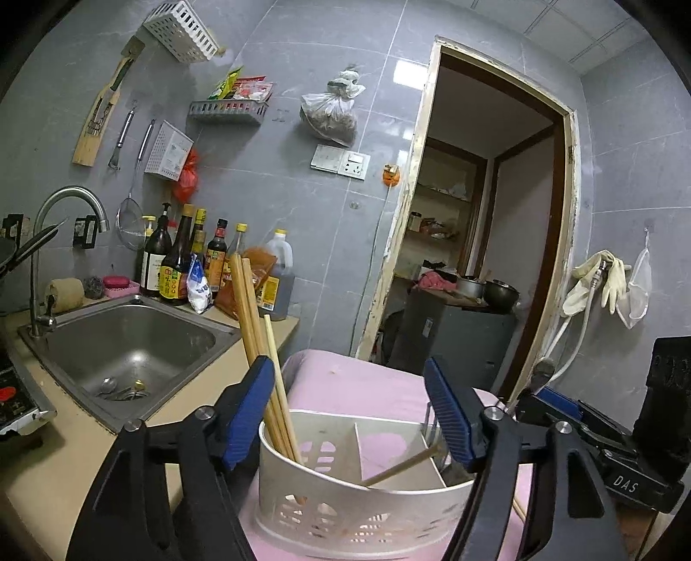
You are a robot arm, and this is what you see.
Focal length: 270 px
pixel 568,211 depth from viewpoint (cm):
78.4
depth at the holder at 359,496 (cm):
11.8
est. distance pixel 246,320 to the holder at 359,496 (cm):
12.6
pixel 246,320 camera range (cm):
15.5
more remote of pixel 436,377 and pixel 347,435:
pixel 347,435
